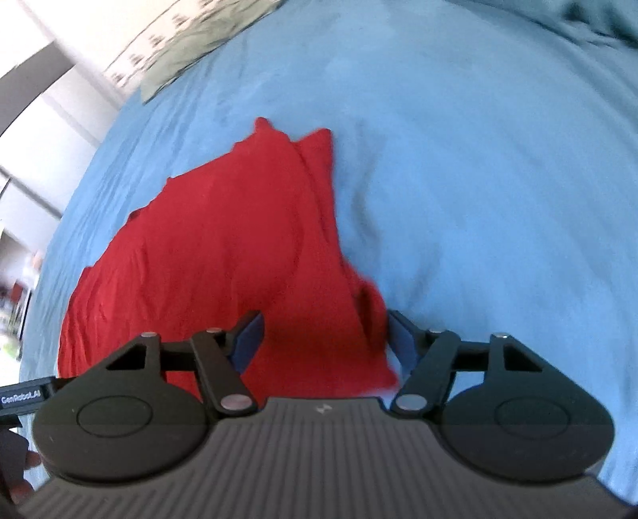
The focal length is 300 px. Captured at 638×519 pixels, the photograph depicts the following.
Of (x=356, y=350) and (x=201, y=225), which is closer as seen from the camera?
(x=356, y=350)

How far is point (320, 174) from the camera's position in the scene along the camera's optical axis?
218mm

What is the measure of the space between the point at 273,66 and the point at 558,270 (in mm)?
489

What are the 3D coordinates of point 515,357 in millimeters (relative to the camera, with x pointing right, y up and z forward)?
(59, -32, 74)

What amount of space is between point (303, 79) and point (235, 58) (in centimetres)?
36.7

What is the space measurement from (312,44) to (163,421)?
0.52 meters

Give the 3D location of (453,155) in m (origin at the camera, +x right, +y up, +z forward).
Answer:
(0.087, 0.067, 0.180)

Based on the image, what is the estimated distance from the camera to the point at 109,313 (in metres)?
0.27

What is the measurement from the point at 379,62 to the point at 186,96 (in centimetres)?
53.0

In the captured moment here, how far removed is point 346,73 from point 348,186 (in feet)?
0.62

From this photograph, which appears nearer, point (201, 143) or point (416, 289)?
point (416, 289)

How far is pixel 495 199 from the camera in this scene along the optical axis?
0.15 metres

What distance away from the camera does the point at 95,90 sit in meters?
1.09

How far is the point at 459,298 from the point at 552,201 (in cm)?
8.4

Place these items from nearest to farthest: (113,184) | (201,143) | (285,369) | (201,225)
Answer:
(285,369)
(201,225)
(201,143)
(113,184)

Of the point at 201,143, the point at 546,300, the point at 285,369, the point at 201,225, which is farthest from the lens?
the point at 201,143

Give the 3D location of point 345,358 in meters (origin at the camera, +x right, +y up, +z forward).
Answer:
(0.010, -0.050, 0.135)

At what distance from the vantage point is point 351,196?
0.20 m

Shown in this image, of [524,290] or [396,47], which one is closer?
[524,290]

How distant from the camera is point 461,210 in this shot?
15.8cm

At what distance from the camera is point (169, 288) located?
0.769ft

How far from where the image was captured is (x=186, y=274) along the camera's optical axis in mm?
231

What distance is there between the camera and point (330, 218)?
194 millimetres
